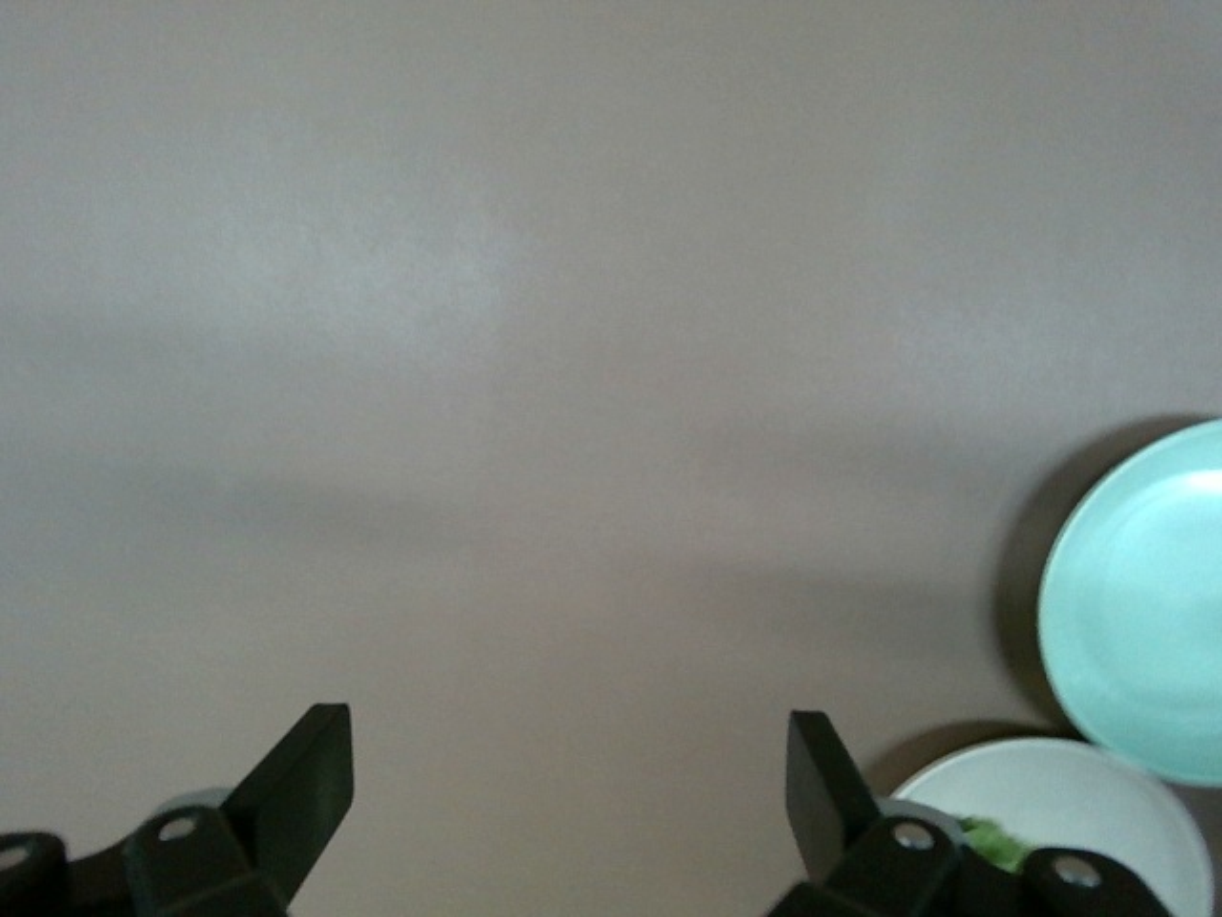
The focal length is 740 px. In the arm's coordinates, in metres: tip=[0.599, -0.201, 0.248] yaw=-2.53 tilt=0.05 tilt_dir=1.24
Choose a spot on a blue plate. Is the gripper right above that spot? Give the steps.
Blue plate: pixel (1131, 591)
Spot straight below the gripper: (615, 526)
Offset right in the picture ≈ 0.282 m
Offset up in the picture ≈ -0.039 m
Picture right, in the arm's axes = (cos(yaw), sin(yaw)) = (cos(-2.53), sin(-2.53)) = (-0.819, -0.574)
Picture up, in the arm's axes = (-sin(yaw), cos(yaw)) = (0.574, -0.819)
Move = offset right * picture right + offset up * picture up = 0.282 * (-0.819, -0.574) + (-0.039) * (0.574, -0.819) = (-0.253, -0.130) m
Target = tip + move = (0.599, -0.201) + (-0.253, -0.130) = (0.346, -0.331) m
Length of the move = sqrt((-0.253)^2 + (-0.130)^2) = 0.284 m
Lined up (within 0.02 m)? 0.284 >= 0.02, so no
